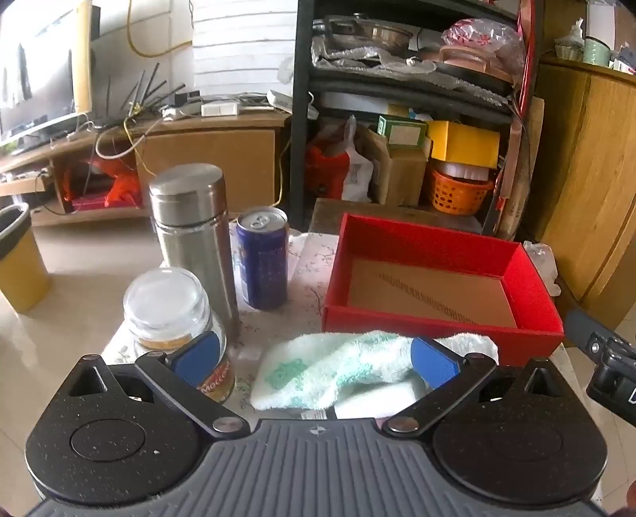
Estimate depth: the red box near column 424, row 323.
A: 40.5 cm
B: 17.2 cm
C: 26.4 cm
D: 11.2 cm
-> C
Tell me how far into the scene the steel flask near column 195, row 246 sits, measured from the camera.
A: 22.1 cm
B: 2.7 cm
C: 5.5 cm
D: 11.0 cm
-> A
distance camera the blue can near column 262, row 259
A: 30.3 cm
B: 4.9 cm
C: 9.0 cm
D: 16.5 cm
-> A
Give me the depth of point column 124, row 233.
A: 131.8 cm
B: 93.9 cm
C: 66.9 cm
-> B
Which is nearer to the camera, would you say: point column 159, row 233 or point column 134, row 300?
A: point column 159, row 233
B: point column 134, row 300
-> B
